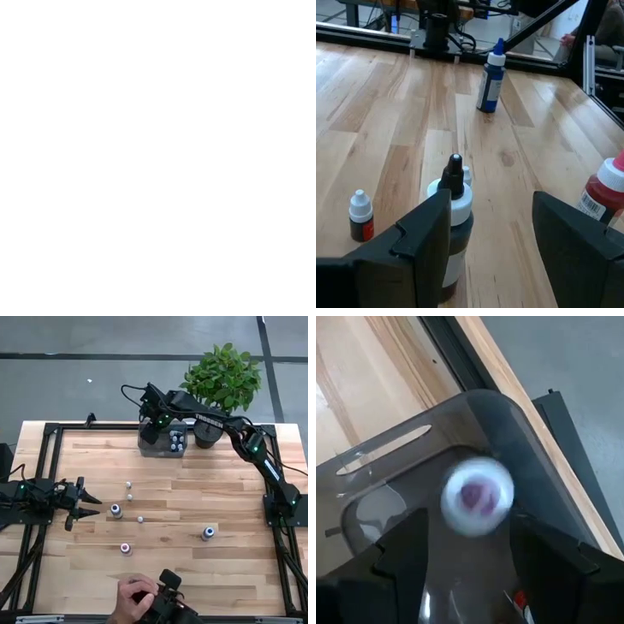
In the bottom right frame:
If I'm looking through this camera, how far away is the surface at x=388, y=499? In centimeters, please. roughly 20.2 centimeters
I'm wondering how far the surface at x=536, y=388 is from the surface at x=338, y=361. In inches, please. roughly 40.7 inches
